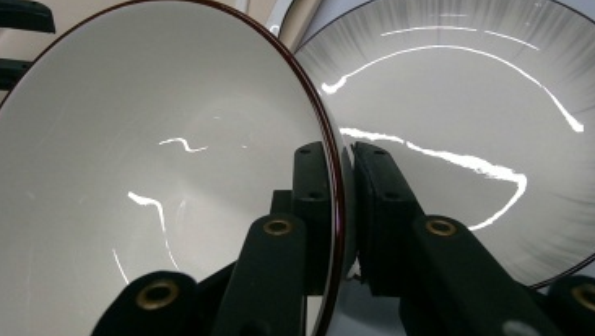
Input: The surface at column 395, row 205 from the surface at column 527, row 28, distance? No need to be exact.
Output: approx. 18cm
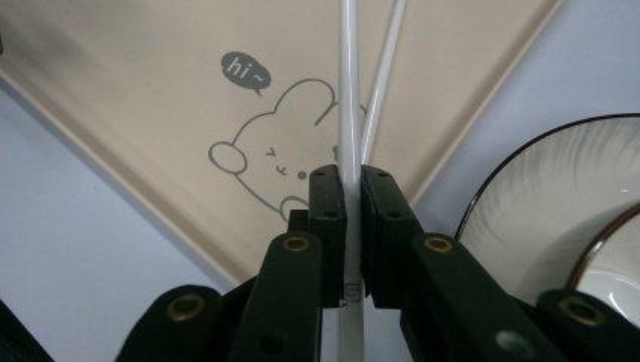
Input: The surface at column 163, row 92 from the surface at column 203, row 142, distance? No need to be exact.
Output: approx. 4cm
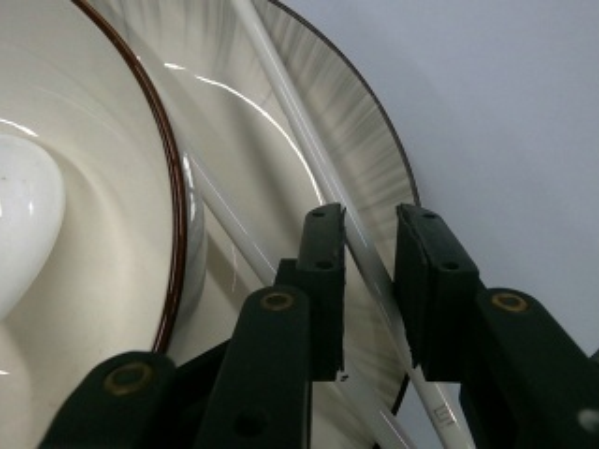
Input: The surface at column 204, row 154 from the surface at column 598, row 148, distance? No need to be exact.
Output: approx. 15cm
